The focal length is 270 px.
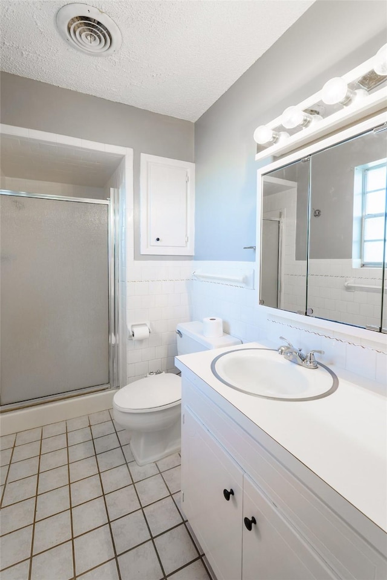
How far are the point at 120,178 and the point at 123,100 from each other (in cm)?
56

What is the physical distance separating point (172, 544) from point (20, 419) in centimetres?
148

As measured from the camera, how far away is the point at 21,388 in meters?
2.14

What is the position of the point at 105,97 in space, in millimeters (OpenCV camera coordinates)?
(-658, -1440, 2004)

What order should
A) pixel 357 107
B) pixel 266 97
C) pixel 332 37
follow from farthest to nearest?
pixel 266 97, pixel 332 37, pixel 357 107

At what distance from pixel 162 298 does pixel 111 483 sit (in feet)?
4.35

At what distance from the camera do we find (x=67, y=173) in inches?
102

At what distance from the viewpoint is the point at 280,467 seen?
67cm

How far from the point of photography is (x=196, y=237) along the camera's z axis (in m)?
2.38

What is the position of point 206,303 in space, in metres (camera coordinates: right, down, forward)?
(0.11, 0.11, 2.21)

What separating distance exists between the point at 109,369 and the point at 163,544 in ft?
4.78

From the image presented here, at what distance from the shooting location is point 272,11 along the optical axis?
1.29 m

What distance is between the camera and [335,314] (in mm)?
1077

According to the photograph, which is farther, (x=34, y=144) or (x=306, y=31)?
(x=34, y=144)

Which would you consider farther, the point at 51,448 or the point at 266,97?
the point at 51,448

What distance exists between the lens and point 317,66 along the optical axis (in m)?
1.22

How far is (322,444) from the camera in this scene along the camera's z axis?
654mm

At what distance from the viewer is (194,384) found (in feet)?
3.68

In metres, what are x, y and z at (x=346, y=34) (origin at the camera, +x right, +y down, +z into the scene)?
(0.62, -1.04, 1.09)

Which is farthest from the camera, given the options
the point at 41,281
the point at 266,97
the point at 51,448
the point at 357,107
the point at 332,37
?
the point at 41,281

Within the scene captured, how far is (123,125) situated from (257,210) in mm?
1391

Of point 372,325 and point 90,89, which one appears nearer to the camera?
point 372,325

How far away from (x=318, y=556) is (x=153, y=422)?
1175 millimetres
